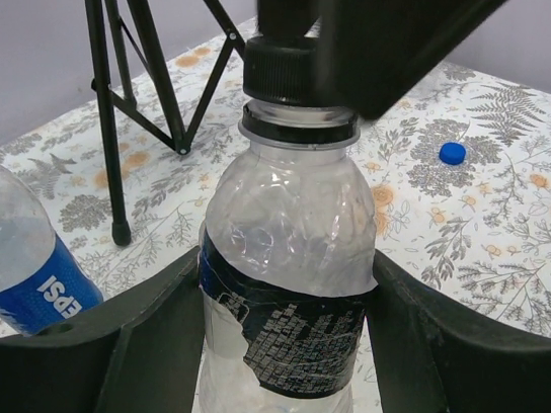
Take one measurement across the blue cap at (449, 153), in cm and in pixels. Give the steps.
Real span ≈ 2.9 cm
Edges: (439, 151), (464, 156)
Span in the image = √((464 - 439)² + (156 - 151)²) = 25 px
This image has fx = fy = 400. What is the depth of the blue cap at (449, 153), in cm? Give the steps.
Distance from the camera = focal length · real span / span in the image = 400 · 2.9 / 25 = 46.4 cm
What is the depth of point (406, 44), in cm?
6.3
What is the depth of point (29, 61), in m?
0.533
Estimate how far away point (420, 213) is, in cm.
43.0
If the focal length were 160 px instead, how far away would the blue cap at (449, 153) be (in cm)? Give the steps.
Distance from the camera = focal length · real span / span in the image = 160 · 2.9 / 25 = 18.6 cm
